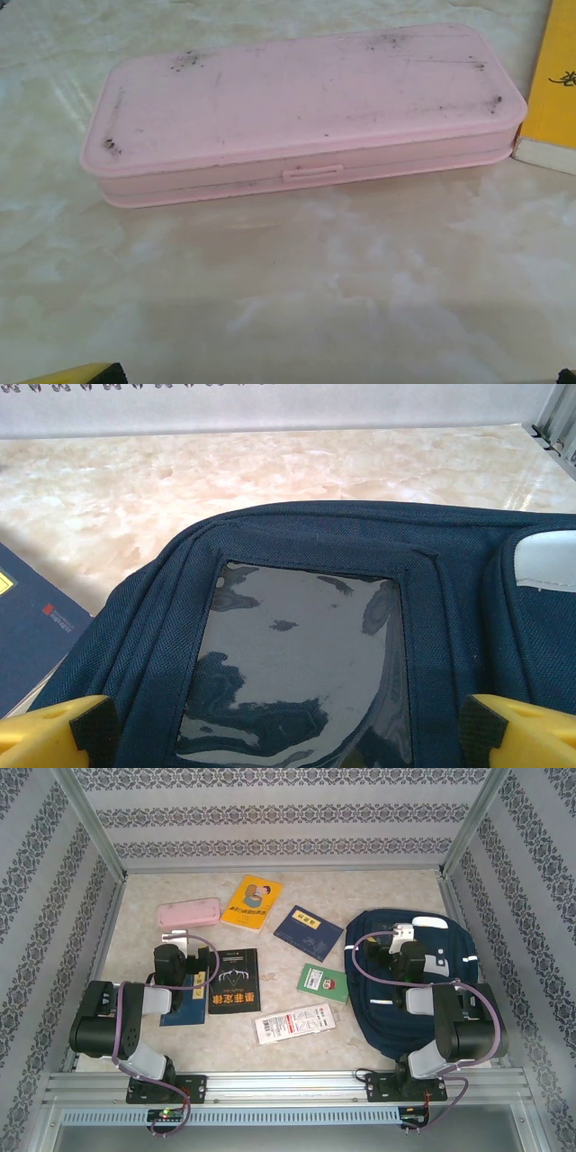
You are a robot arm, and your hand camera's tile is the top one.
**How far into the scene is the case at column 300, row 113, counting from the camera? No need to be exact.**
20 centimeters

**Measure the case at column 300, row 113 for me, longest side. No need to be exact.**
20 centimeters

